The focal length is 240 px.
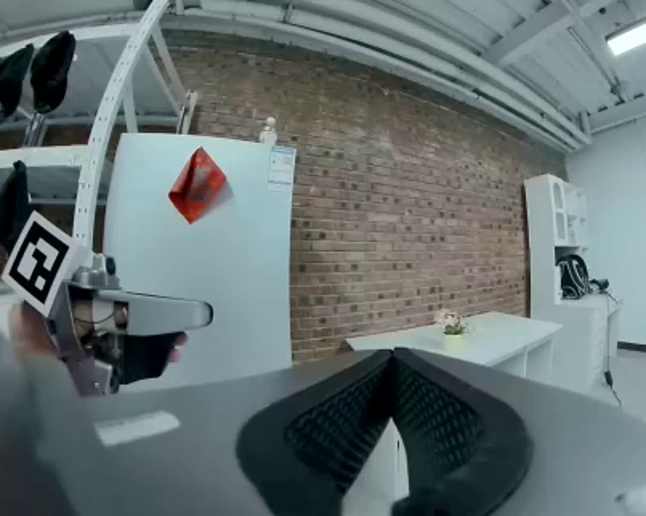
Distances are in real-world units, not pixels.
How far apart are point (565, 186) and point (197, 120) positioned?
9.723 feet

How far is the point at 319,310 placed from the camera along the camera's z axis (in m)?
1.319

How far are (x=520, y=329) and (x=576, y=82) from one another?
247.6 cm

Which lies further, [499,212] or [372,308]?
[499,212]

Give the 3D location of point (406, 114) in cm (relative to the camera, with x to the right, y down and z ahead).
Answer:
(53.6, -100.1, 142.7)

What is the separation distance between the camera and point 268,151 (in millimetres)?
654

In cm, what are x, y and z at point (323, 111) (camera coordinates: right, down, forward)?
(-3.7, -86.6, 131.0)

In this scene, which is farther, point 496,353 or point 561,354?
point 561,354

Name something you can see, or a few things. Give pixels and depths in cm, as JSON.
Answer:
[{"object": "desk", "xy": [488, 338], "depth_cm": 108.1}]

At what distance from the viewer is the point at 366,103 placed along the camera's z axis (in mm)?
1365

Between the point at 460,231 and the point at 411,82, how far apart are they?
120.6 centimetres

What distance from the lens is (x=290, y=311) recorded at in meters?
1.290

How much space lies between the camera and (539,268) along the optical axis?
1.531 m

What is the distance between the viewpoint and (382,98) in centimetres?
138.9

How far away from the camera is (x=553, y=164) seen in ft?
6.063

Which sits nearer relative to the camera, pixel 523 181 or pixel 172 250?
pixel 172 250

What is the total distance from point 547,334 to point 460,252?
2.602 feet

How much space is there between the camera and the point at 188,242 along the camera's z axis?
613 mm
